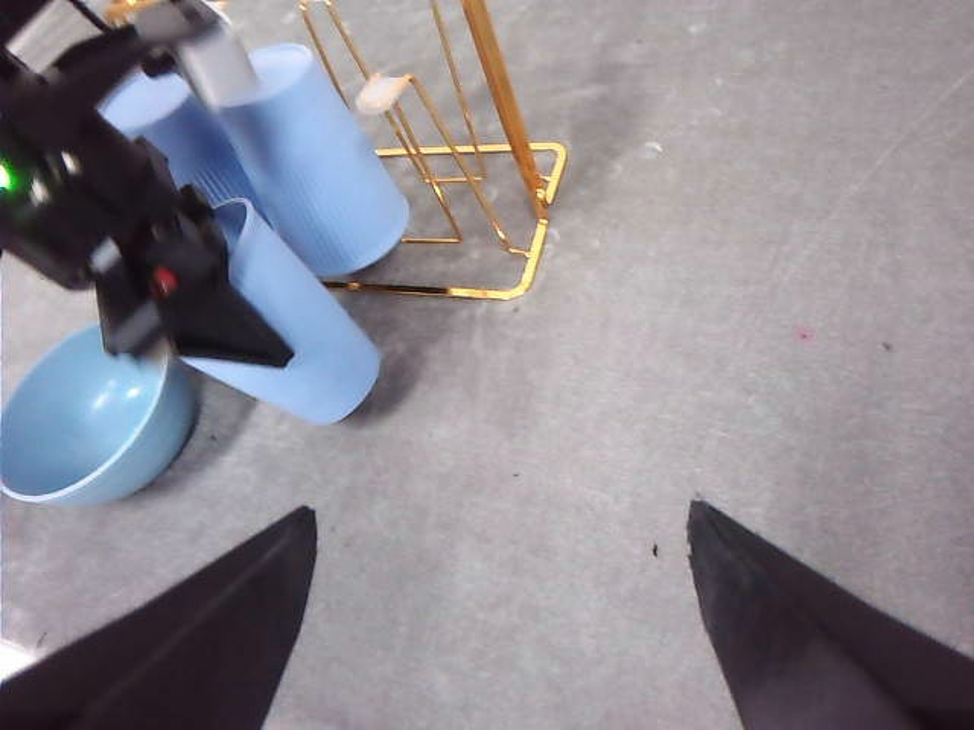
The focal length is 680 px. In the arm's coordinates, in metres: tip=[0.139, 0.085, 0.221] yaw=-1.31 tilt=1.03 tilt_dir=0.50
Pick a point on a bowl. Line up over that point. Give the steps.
Bowl: at (96, 425)
Spot straight below the gripper: (681, 708)
Error right in the image ≈ -0.343 m
Error up in the image ≈ 0.175 m
Image right, in the arm's axes = (cos(yaw), sin(yaw)) = (cos(-1.31), sin(-1.31)) = (0.258, -0.966)
Image up, in the arm's axes = (-sin(yaw), cos(yaw)) = (0.966, 0.258)
Move = error right × image right + error up × image up = -0.343 × (0.258, -0.966) + 0.175 × (0.966, 0.258) = (0.081, 0.376) m
Goal = tip + move = (0.139, 0.085) + (0.081, 0.376) = (0.220, 0.461) m
Length of the move = √(0.081² + 0.376²) = 0.385 m
Already lined up (within 0.02 m)? 0.385 ≥ 0.02, so no
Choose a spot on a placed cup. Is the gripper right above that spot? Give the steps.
Placed cup: at (332, 201)
Spot straight below the gripper: (681, 708)
Error right in the image ≈ -0.139 m
Error up in the image ≈ 0.244 m
Image right, in the arm's axes = (cos(yaw), sin(yaw)) = (cos(-1.31), sin(-1.31)) = (0.258, -0.966)
Image up, in the arm's axes = (-sin(yaw), cos(yaw)) = (0.966, 0.258)
Move = error right × image right + error up × image up = -0.139 × (0.258, -0.966) + 0.244 × (0.966, 0.258) = (0.200, 0.197) m
Goal = tip + move = (0.139, 0.085) + (0.200, 0.197) = (0.339, 0.282) m
Length of the move = √(0.200² + 0.197²) = 0.281 m
Lined up (within 0.02 m)? 0.281 ≥ 0.02, so no
